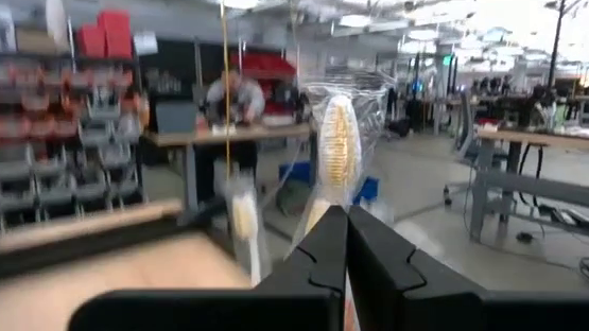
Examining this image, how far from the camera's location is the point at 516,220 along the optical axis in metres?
2.814

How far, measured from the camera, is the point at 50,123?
1.797 meters

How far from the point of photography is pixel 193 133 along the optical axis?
223.0 centimetres

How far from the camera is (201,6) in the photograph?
184.18 inches

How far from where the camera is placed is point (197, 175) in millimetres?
2697

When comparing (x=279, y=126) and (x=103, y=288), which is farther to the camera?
(x=279, y=126)

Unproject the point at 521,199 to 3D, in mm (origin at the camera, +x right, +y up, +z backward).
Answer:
(1777, -270, -2602)

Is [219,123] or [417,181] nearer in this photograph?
[219,123]

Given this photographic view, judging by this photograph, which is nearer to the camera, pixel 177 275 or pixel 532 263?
pixel 177 275

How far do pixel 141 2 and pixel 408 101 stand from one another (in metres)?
3.989

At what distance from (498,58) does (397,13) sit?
160.3cm

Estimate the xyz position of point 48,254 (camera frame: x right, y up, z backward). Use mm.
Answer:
(-351, -126, -507)

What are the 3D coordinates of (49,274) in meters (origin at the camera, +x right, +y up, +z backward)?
(-0.336, -0.149, -0.487)

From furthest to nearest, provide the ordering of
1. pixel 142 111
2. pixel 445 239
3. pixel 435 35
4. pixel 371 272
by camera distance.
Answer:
pixel 435 35 → pixel 445 239 → pixel 142 111 → pixel 371 272

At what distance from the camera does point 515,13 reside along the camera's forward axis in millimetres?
4463

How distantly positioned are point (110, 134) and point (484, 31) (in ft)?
16.123

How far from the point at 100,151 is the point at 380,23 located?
4.609m

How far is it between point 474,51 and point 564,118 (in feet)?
9.707

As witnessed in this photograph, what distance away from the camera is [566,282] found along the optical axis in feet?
6.337

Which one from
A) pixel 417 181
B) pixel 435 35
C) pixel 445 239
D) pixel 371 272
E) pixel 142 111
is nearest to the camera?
pixel 371 272

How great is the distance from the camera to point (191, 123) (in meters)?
2.208

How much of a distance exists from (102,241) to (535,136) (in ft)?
7.618

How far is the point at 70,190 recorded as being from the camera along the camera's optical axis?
74.15 inches
